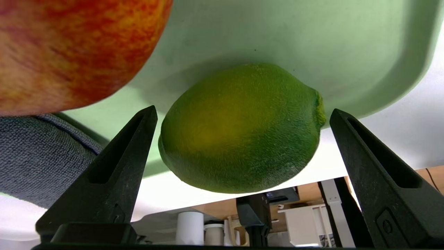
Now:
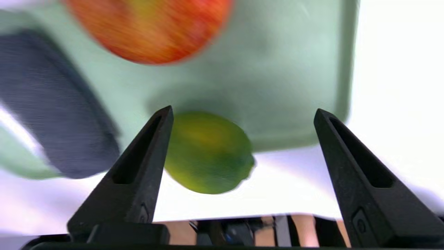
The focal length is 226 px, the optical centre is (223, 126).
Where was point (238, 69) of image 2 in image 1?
[230, 34]
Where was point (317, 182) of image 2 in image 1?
hidden
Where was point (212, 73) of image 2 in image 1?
[192, 51]
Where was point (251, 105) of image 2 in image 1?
hidden
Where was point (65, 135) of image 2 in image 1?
[33, 184]
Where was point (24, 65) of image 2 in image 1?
out of view
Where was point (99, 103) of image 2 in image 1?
[69, 122]
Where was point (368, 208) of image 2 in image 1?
on the gripper
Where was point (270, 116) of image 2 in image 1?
hidden
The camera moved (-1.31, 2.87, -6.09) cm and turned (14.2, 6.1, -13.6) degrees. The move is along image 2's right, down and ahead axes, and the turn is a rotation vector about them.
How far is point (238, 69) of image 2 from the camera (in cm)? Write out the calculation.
Match in image 1: (230, 34)
Lens distortion: small
Without the rotation = (230, 34) rotated by (-14.2, -6.1, 13.6) degrees = (220, 95)
Disparity in y = 95 - 69 = 26 px
Pixels from centre = 95 - 126 = -31 px
Depth = (focal length * move down - pixels from centre * move ahead) / disparity = (226 * 2.87 - (-31) * (-6.09)) / 26 = (648.62 - 188.79) / 26 = 459.83 / 26 = 17.7 cm
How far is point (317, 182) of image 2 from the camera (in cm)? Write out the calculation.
Match in image 1: hidden, so can't triangulate
Estimated depth ≈ 25.6 cm
